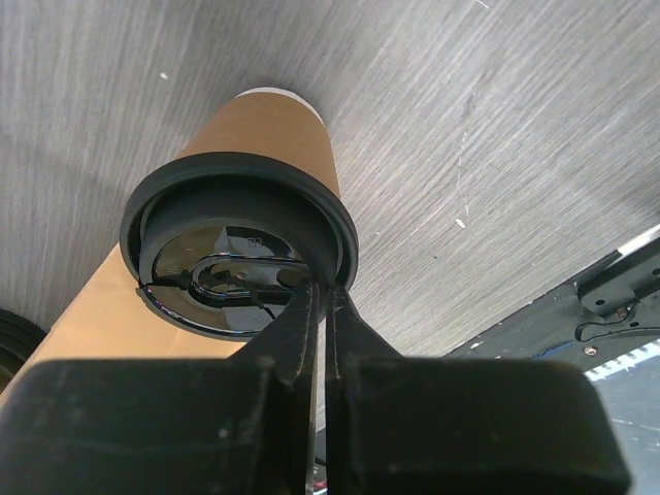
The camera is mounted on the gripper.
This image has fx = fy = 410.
pixel (15, 203) depth value ... 11 inches
sensor-to-pixel (637, 344) distance ... 13 inches
depth at pixel (545, 61) ... 8 inches
range pixel (15, 203) to pixel (545, 61) ... 14 inches
